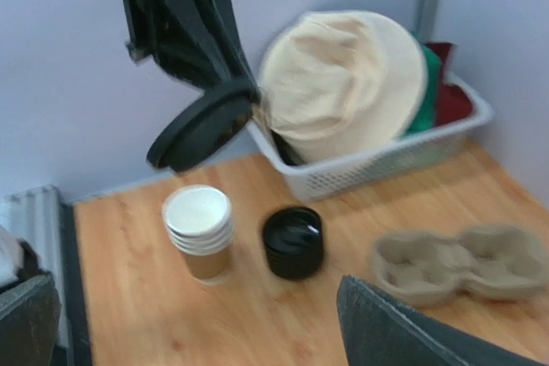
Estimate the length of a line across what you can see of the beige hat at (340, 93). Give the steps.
Actual size ~ 21.3 cm
Endpoints: (337, 11), (344, 156)
Size in pixels = sqrt((344 - 337)**2 + (156 - 11)**2) = 145 px
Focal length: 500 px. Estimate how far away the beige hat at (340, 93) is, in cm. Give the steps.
Depth = focal length * actual size / size in pixels = 500 * 21.3 / 145 = 73.4 cm
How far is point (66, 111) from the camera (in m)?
0.849
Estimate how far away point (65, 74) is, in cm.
80.4
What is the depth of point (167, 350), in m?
0.691
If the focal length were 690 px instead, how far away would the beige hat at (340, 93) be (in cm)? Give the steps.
Depth = focal length * actual size / size in pixels = 690 * 21.3 / 145 = 101.4 cm
